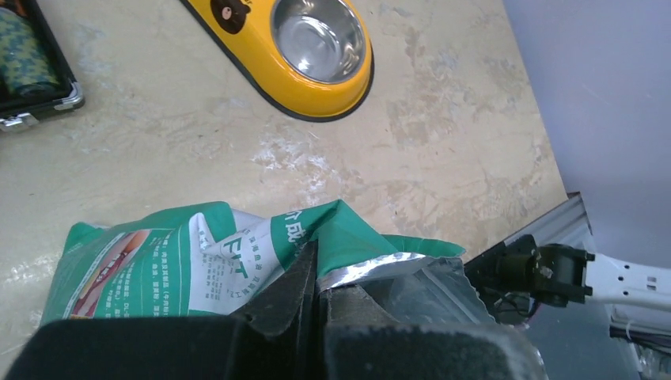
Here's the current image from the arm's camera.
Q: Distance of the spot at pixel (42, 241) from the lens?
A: 337 millimeters
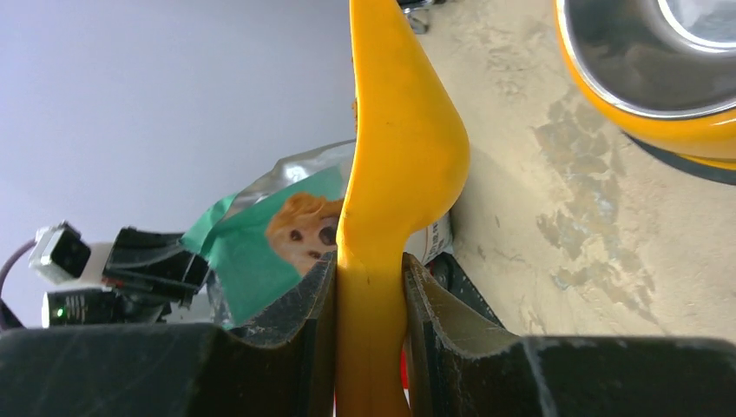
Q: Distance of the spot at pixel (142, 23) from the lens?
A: 644 millimeters
